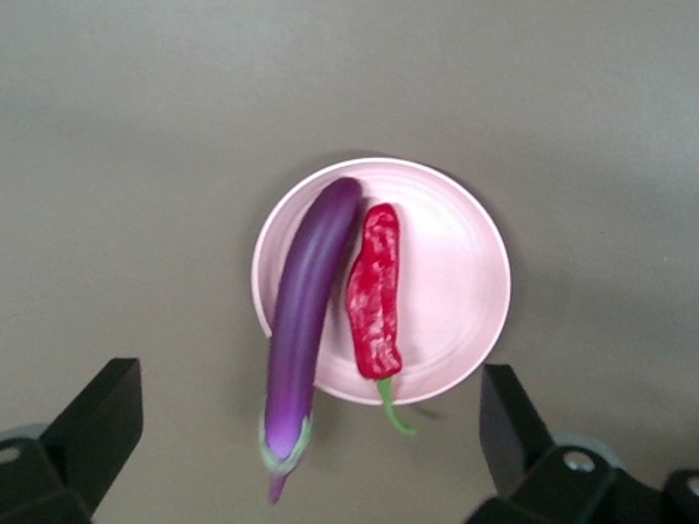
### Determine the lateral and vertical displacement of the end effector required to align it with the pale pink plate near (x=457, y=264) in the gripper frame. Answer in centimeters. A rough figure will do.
right 10 centimeters; down 3 centimeters

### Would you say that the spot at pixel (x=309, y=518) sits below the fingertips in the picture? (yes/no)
yes

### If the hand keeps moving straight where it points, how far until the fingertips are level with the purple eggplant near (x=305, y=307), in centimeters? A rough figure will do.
25 centimeters

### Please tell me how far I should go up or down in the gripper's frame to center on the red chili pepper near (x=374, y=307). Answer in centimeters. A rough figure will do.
down 6 centimeters

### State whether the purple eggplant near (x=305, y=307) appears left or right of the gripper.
left

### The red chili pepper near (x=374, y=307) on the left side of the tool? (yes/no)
no

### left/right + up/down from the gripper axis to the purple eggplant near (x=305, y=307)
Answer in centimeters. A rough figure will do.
left 2 centimeters; down 5 centimeters

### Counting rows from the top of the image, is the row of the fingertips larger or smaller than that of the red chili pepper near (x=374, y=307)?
larger

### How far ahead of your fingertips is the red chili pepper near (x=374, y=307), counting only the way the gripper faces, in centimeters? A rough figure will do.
26 centimeters

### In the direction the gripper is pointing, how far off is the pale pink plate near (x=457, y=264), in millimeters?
291 millimeters

